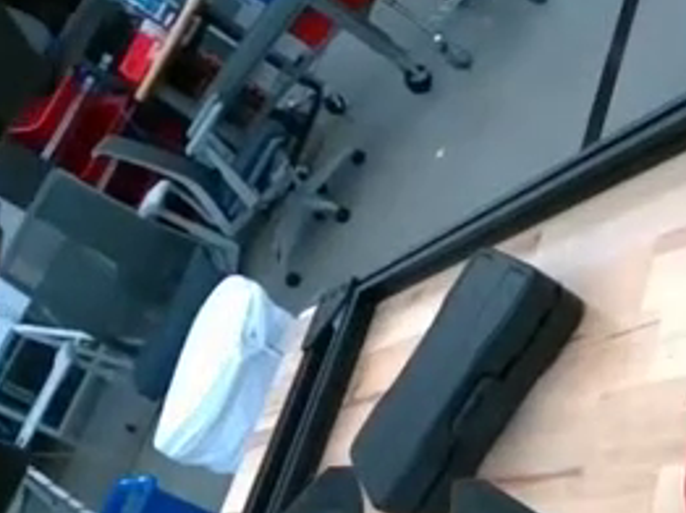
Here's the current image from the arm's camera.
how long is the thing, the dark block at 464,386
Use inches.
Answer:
6.1 in
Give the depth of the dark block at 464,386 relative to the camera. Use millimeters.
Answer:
457 mm
